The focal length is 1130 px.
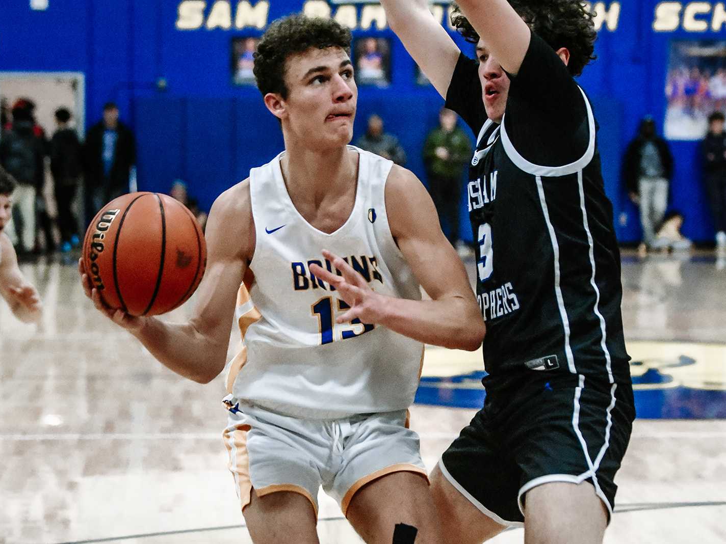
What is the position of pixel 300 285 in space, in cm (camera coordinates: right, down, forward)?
(-18, 4, 325)

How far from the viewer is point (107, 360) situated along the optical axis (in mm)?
8397

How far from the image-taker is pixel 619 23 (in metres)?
17.7

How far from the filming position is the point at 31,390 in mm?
7320

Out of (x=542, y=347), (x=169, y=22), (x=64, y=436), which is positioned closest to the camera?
(x=542, y=347)

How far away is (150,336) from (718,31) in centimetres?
1635

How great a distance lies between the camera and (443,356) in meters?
8.41

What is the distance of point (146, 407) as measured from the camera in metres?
6.88

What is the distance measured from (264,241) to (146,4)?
1489cm

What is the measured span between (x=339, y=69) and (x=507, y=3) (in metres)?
0.62

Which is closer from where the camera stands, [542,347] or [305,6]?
[542,347]

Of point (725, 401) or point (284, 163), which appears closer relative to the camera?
point (284, 163)

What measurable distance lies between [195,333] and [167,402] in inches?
155

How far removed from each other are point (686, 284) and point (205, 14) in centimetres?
860

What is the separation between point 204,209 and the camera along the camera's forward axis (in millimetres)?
17362

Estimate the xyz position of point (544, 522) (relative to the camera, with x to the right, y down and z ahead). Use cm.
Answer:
(43, 60, 268)

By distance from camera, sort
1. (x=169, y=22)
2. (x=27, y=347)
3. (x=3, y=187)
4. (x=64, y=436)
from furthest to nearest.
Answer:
(x=169, y=22)
(x=27, y=347)
(x=64, y=436)
(x=3, y=187)

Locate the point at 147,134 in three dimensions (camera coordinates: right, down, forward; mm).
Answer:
(-3264, -2082, 17118)

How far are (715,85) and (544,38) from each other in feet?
51.3

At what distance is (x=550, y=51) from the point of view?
9.36 feet

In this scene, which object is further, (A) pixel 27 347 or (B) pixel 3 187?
(A) pixel 27 347

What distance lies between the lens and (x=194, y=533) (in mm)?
4595

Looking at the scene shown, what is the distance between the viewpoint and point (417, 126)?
56.6ft
